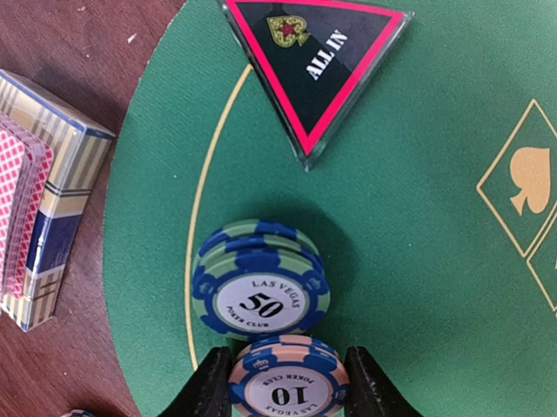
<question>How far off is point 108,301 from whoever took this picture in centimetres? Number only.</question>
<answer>9.8</answer>
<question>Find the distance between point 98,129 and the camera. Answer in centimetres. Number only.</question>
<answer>8.4</answer>
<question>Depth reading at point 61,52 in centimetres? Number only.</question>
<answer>9.2</answer>
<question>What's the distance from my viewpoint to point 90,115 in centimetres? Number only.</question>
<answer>9.4</answer>
